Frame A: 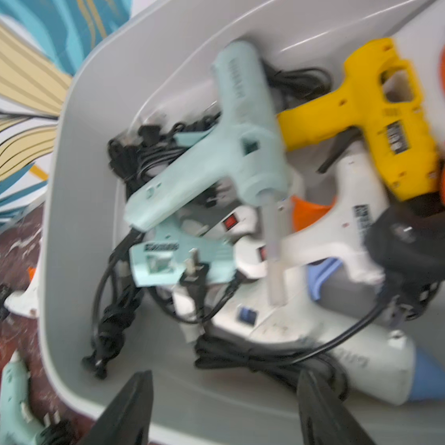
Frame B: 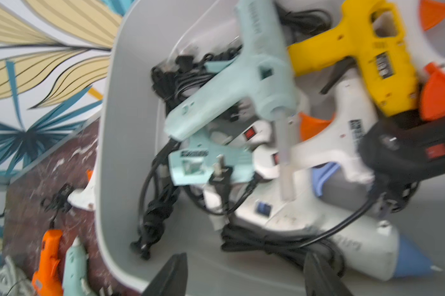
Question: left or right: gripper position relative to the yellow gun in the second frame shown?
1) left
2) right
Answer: 1)

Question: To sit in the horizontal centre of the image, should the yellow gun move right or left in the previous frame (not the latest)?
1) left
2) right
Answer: 1)

